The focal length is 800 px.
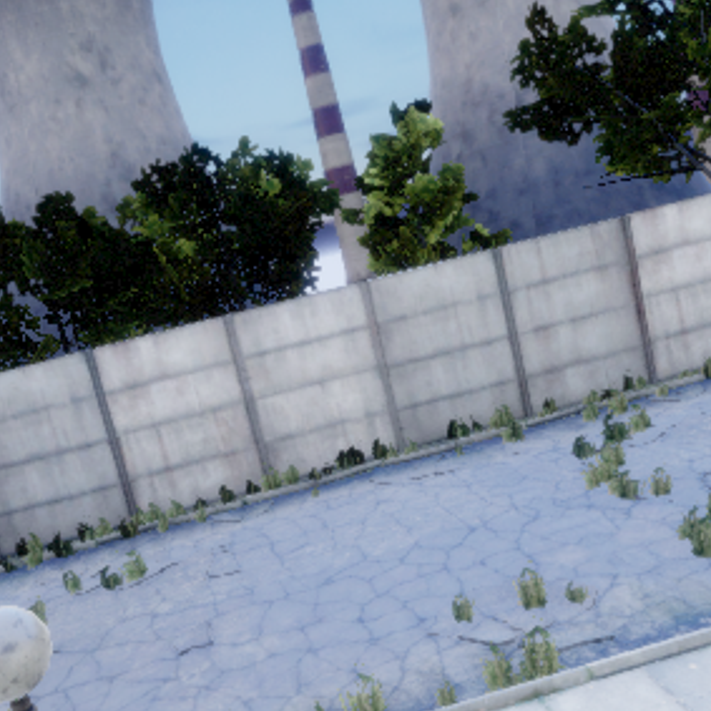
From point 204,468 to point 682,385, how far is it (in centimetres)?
1022

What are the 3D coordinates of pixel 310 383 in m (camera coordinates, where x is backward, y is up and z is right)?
(-16.90, -0.60, -1.00)

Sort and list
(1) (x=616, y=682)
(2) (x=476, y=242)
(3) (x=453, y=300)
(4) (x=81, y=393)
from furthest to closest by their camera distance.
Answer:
1. (2) (x=476, y=242)
2. (3) (x=453, y=300)
3. (4) (x=81, y=393)
4. (1) (x=616, y=682)

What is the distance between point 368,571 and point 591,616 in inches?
137

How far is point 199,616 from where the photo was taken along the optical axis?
1108 cm

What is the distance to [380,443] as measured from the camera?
1728 centimetres

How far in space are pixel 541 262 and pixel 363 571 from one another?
28.6ft

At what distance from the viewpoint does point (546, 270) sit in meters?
17.4

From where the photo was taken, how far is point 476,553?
11133mm

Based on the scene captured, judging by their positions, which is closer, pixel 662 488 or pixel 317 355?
pixel 662 488

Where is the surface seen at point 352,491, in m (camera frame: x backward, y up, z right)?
(-15.33, -2.61, -0.09)

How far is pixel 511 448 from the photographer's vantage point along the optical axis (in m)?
15.5

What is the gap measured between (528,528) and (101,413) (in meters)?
9.04

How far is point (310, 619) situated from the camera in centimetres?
1024

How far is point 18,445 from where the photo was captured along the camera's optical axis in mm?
15963

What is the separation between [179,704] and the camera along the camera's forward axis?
8.81 meters

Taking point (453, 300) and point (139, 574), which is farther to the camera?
point (453, 300)

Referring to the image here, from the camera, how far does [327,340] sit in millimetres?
16890

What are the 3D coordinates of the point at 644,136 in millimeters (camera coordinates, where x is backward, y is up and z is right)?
(-21541, 5670, 7453)

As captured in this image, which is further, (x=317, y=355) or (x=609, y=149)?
(x=609, y=149)

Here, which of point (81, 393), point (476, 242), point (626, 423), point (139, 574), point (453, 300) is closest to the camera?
point (139, 574)

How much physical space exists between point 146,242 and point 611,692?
1623 cm

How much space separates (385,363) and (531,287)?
351cm
